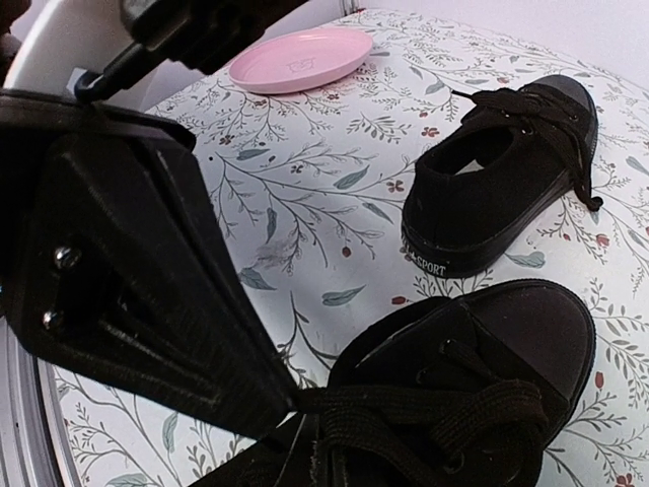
the spot at pixel (247, 239) depth:
0.249 m
closer to camera (the spot at pixel (223, 257) vs the spot at pixel (314, 67)):
the spot at pixel (223, 257)
camera range to the spot at pixel (436, 99):
0.326 m
proximity winner the spot at pixel (346, 304) vs the spot at pixel (119, 117):
the spot at pixel (119, 117)
the spot at pixel (213, 429) depth:
0.165 m
3D distance between the spot at pixel (314, 67) and the spot at pixel (119, 117):
0.388 m
